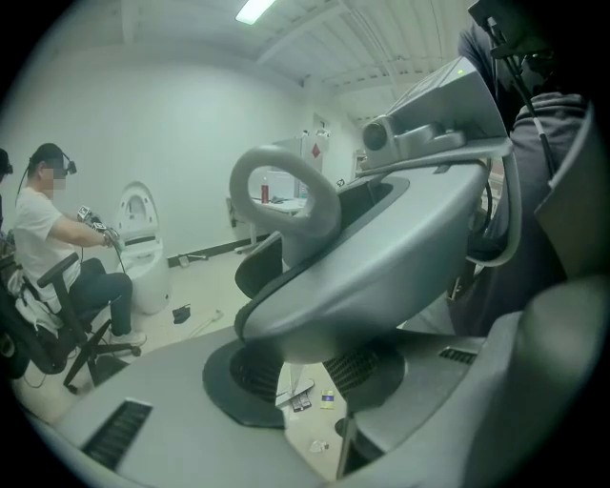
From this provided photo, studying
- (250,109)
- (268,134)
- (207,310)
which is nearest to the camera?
(207,310)

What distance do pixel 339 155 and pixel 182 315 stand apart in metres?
3.562

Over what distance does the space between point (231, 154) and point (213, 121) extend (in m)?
0.466

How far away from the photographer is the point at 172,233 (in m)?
1.324

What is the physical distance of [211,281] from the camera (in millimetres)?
1304

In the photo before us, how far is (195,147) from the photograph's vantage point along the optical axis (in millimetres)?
1224

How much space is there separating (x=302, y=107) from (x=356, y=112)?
74.18 inches

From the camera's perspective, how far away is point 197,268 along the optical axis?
1.474 m

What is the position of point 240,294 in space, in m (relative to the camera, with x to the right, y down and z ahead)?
(-0.540, 0.507, 1.204)

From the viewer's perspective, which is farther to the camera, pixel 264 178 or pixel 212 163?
pixel 212 163

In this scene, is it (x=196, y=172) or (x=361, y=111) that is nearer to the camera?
(x=196, y=172)

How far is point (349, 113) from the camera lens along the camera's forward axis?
286.6 cm

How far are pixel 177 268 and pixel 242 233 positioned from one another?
97.0 cm

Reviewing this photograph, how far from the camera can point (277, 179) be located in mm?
1199

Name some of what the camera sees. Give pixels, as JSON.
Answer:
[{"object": "white scrap", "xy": [317, 446]}, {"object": "dark scrap", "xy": [301, 401]}]

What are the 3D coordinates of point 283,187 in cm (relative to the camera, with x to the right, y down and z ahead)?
(-15.3, -47.9, 127.4)

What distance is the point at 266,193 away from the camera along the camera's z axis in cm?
108.6

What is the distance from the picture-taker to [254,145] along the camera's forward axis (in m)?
1.684
